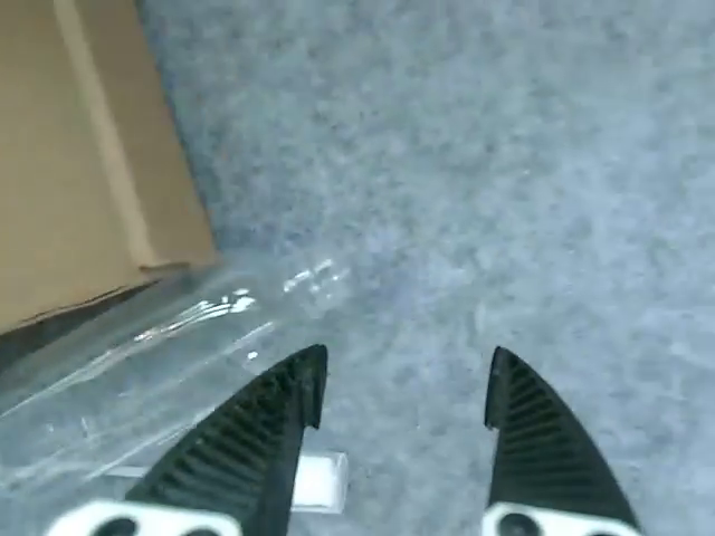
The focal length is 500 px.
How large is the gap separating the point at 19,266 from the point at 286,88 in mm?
112

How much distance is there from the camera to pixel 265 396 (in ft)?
0.344

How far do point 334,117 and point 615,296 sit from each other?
102 millimetres

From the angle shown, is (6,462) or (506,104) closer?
(506,104)

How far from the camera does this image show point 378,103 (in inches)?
6.20

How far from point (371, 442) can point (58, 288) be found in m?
0.119

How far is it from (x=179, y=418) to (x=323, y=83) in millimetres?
122

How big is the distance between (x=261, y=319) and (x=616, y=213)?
0.115 meters

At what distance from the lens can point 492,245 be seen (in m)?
0.156

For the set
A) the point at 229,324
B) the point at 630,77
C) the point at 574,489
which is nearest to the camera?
the point at 574,489

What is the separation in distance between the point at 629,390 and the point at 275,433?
113 mm

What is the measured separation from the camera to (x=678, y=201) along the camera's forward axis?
0.147 metres

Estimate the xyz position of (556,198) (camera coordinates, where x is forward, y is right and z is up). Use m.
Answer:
(0.152, 0.056, 0.021)

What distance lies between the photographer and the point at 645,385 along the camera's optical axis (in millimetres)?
153

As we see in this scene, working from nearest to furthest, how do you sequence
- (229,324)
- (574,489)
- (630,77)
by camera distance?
(574,489) → (630,77) → (229,324)

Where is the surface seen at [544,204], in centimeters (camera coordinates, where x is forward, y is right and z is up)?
(15.3, 5.3, 1.9)

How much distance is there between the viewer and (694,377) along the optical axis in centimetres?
15.1

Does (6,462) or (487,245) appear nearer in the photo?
(487,245)

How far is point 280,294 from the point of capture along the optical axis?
0.543ft

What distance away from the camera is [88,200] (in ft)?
0.560

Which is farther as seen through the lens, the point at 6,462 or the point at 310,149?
the point at 6,462

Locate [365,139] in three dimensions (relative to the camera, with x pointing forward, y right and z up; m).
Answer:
(0.159, -0.001, 0.041)

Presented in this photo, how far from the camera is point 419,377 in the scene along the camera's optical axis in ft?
0.531
